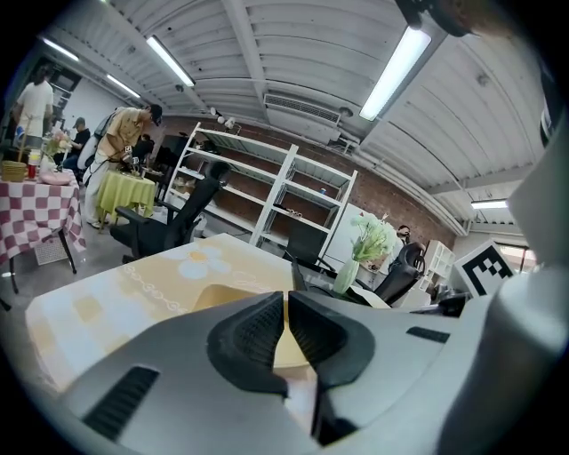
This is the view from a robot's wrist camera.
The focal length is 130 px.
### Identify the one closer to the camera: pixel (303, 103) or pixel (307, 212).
pixel (303, 103)

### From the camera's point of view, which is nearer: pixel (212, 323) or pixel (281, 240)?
pixel (212, 323)

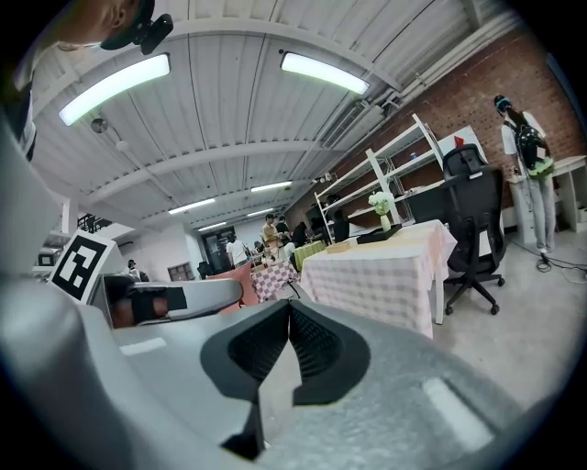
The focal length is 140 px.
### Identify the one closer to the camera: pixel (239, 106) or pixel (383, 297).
pixel (383, 297)

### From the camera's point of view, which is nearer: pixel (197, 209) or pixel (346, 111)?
pixel (346, 111)

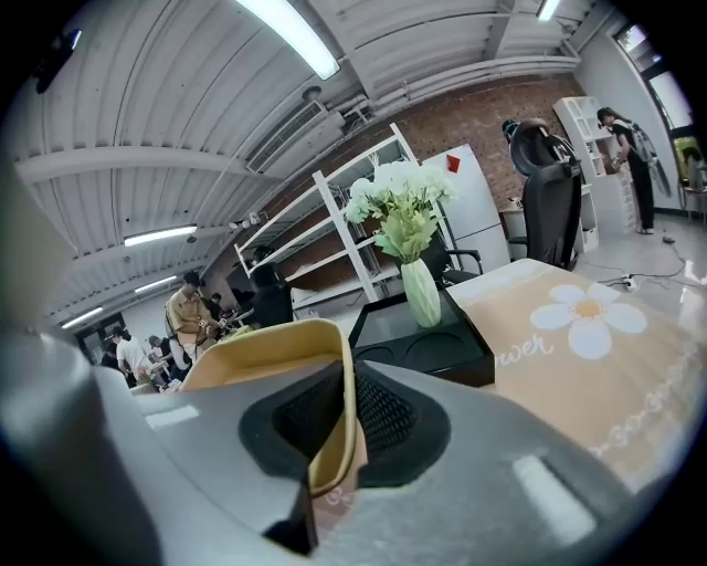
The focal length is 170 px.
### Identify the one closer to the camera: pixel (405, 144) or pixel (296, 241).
pixel (405, 144)

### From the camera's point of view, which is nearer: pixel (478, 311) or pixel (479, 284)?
pixel (478, 311)

